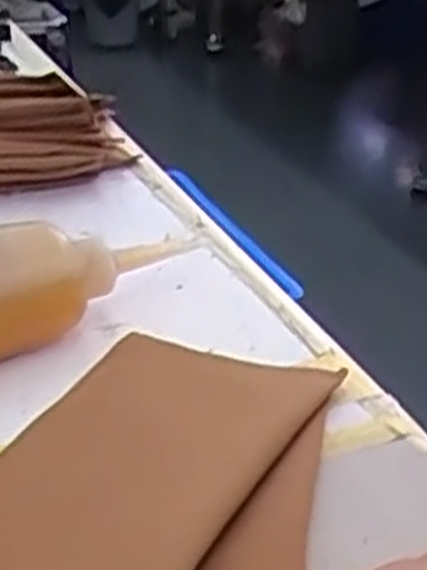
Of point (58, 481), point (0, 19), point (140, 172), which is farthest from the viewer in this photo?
point (0, 19)

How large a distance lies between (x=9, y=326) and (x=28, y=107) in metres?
0.237

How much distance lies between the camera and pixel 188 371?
0.454 metres

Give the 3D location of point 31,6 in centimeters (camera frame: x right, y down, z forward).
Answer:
(-40.8, -62.0, 227.6)

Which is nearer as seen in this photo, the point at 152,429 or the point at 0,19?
the point at 152,429

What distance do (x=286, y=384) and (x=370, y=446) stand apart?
2.03 inches

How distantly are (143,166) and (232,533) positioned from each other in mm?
399

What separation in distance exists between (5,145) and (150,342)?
22.8 centimetres

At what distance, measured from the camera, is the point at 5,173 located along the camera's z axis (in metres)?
0.646

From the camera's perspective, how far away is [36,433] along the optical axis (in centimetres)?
41.5

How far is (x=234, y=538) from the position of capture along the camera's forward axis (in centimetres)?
33.8

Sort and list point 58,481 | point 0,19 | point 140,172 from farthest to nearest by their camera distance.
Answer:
point 0,19 > point 140,172 > point 58,481

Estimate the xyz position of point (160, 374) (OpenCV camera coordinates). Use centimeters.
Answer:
(-2.5, 4.2, 45.3)

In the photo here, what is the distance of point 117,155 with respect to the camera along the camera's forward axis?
0.690 metres

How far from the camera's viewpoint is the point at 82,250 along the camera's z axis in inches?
19.52

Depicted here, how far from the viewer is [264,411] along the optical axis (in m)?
0.412

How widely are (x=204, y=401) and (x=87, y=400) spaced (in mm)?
54

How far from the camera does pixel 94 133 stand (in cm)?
67.6

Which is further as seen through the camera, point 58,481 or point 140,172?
point 140,172

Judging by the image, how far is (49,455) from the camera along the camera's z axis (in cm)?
39.7

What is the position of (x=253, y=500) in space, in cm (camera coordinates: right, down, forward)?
(1.5, 8.1, 35.9)

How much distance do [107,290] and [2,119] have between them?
196 mm

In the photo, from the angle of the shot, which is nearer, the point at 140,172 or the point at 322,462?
the point at 322,462
